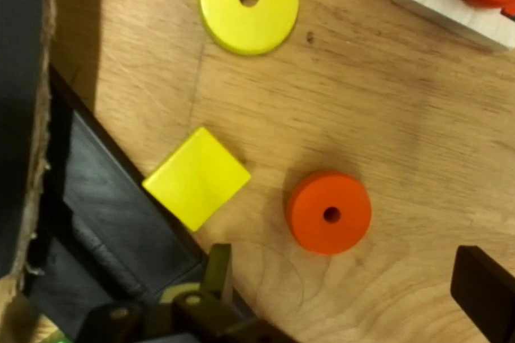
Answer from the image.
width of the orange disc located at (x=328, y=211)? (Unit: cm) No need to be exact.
About 4 cm across.
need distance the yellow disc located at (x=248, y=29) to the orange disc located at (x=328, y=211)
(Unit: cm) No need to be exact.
It comes to 8 cm.
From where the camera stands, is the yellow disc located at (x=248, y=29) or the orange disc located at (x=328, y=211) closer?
The yellow disc is in front.
